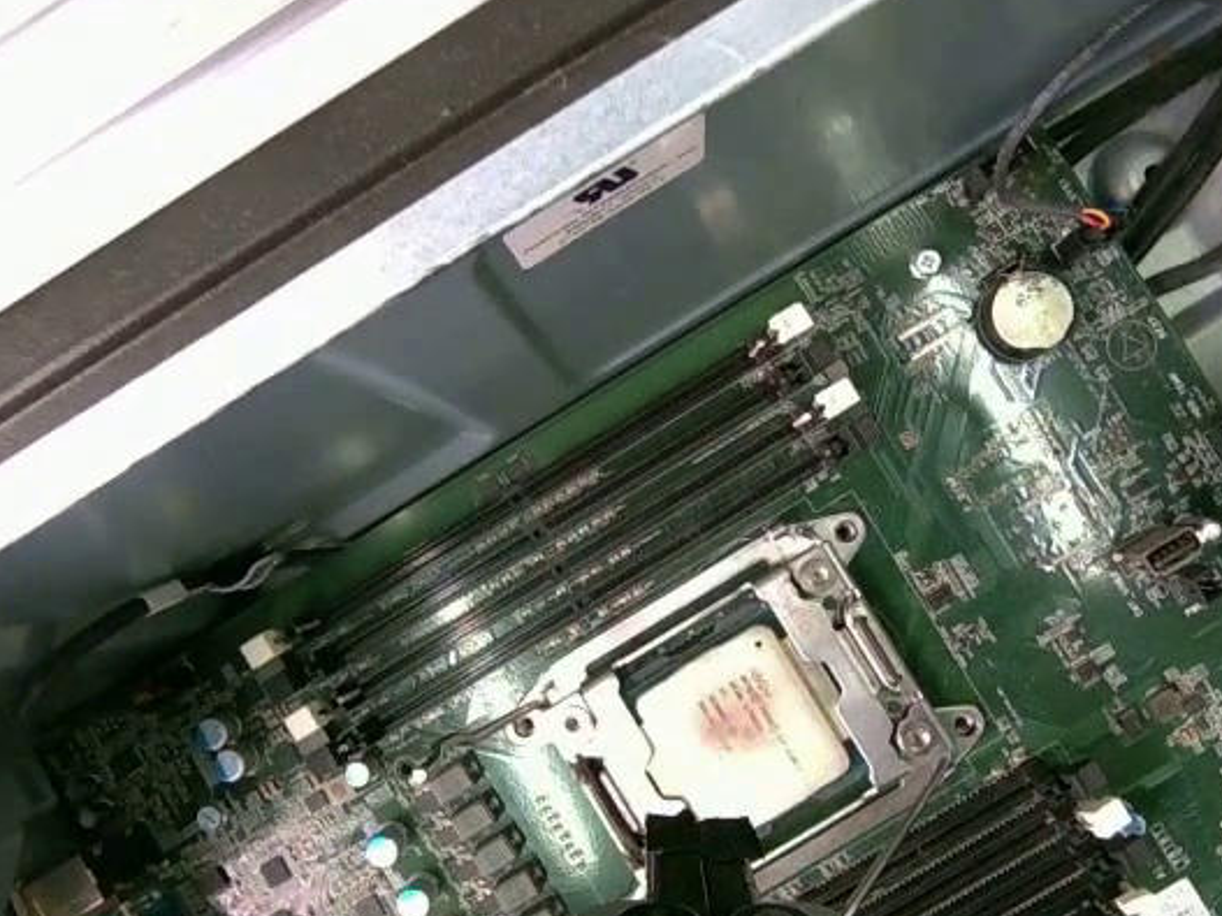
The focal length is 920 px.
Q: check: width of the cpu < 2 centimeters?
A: no
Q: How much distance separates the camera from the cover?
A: 22.1 centimeters
